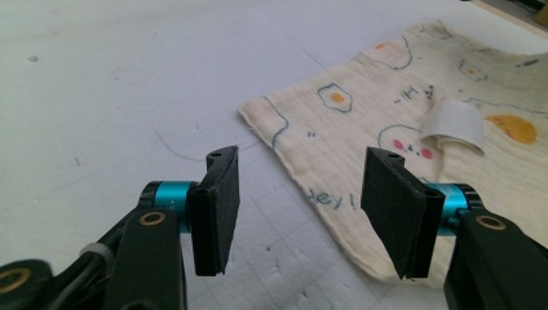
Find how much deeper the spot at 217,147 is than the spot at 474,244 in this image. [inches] 4.3 inches
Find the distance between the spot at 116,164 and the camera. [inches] 6.0 inches
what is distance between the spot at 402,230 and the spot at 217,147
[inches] 4.6 inches
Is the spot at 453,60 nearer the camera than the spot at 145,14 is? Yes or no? no
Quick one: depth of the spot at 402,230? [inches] 3.1 inches
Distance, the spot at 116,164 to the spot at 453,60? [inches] 12.6 inches
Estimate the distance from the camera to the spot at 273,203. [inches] 6.0 inches
